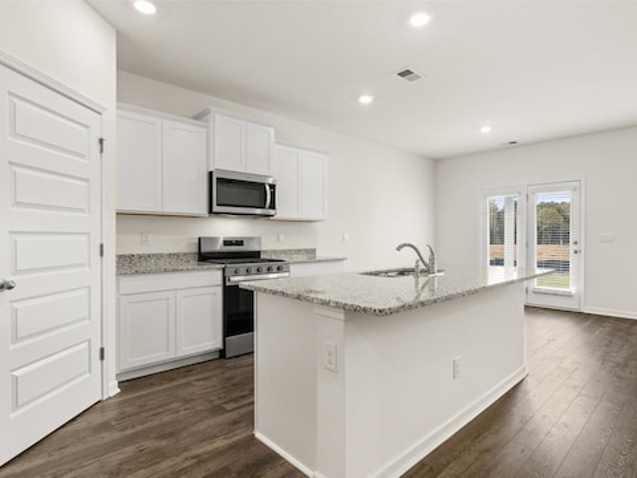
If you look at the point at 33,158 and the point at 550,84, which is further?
the point at 550,84

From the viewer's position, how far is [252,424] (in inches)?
90.2

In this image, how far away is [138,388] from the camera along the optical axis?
9.47 feet

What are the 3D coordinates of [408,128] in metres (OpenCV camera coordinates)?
(1.29, -1.58, 5.18)

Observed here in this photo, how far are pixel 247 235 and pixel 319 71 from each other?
196cm

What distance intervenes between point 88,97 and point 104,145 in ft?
1.04

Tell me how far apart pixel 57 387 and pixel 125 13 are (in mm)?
2481

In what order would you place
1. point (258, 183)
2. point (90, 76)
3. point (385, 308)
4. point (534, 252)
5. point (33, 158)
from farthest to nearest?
point (534, 252)
point (258, 183)
point (90, 76)
point (33, 158)
point (385, 308)

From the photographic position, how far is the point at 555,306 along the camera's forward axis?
224 inches

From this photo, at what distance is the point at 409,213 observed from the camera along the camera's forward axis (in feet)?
22.0

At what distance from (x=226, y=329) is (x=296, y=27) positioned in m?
2.64

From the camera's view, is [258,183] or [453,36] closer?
[453,36]

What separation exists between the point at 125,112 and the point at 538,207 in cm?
593

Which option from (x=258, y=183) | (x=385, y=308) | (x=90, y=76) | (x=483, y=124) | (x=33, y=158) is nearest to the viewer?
(x=385, y=308)

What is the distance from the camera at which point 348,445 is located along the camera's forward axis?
1.57 metres

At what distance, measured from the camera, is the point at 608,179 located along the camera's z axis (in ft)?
16.8

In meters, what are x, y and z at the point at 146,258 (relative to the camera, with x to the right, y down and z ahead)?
(-1.63, 0.18, 3.59)

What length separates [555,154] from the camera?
18.6ft

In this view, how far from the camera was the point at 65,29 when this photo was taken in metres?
2.34

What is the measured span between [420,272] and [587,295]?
4.40 metres

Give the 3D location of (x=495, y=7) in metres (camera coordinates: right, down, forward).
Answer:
(1.18, -1.54, 2.39)

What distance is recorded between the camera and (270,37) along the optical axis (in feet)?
9.37

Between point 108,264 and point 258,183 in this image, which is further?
point 258,183
